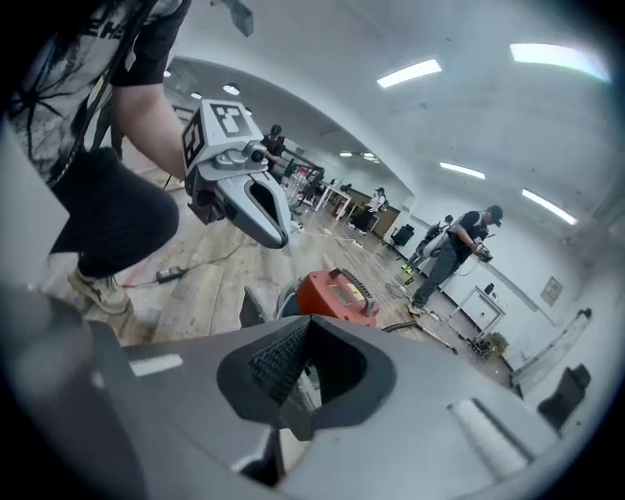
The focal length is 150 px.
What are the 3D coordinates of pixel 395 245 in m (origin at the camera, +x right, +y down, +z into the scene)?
(3.202, 0.046, 5.355)

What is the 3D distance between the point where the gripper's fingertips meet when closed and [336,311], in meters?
0.206

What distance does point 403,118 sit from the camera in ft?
9.575

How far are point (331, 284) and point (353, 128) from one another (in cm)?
425.5

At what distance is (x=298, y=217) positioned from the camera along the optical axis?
2358mm

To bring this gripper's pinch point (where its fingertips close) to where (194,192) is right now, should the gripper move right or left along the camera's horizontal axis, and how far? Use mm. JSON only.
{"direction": "left", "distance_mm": 135}

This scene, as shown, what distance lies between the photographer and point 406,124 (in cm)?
306.5

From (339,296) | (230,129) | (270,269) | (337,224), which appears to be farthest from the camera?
(337,224)

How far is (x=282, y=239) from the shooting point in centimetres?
17.8

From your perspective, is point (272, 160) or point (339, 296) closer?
point (339, 296)

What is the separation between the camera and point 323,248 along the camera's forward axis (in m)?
1.854

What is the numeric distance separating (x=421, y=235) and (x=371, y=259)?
3587 millimetres

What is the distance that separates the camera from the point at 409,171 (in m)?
4.273

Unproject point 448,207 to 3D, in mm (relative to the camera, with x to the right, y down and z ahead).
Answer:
(4518, -1234, 3824)

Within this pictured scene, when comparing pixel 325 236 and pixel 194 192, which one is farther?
pixel 325 236

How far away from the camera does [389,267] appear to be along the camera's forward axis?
2.815 meters

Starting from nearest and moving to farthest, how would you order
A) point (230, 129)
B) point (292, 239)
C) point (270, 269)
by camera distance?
point (230, 129) → point (270, 269) → point (292, 239)

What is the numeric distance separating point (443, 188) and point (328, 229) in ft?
15.642

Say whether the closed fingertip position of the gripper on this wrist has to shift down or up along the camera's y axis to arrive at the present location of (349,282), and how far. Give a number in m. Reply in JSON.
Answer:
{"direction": "down", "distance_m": 0.063}

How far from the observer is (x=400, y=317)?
1307 millimetres

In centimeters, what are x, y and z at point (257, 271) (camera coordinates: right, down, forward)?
(-36.3, 17.9, 91.3)

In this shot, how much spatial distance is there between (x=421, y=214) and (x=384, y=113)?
3.595 meters

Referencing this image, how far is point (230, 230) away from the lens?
114.2cm

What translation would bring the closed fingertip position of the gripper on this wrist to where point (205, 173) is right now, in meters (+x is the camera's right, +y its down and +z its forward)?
(-0.111, -0.131, 0.025)

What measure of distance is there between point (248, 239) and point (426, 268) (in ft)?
16.166

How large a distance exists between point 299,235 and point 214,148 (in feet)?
5.498

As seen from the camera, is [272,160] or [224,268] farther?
[272,160]
